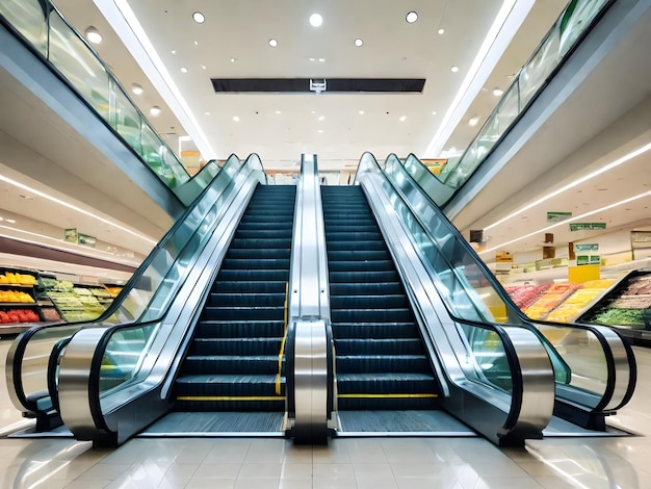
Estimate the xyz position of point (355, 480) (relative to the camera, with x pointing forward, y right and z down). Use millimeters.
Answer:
(2475, 179, 1422)

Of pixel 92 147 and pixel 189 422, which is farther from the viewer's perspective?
pixel 92 147

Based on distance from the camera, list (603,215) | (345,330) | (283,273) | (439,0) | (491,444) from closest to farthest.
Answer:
(491,444) → (345,330) → (283,273) → (439,0) → (603,215)

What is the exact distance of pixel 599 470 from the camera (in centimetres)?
262

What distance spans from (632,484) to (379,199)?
644 centimetres

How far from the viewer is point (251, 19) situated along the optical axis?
34.4 ft

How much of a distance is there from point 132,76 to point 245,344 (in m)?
10.7

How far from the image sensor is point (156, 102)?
44.2 feet

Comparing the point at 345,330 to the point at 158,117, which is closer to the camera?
the point at 345,330

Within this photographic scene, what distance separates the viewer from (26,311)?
1130cm

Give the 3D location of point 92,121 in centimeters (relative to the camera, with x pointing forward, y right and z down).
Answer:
(611, -348, -184)

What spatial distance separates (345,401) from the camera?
12.4ft

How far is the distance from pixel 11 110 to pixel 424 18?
9.32 meters

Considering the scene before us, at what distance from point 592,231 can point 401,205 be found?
11.6 m

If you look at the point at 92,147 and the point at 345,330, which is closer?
the point at 345,330

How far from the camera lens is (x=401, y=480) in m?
2.47

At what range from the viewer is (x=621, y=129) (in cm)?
610

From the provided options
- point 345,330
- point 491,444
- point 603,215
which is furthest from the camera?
point 603,215

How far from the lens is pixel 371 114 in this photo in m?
16.0

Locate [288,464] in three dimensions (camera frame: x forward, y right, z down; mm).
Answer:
(2666, -240, 1431)

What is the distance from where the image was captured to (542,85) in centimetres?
636

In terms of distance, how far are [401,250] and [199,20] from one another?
8462 millimetres

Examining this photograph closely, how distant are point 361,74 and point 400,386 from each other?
11.6 metres
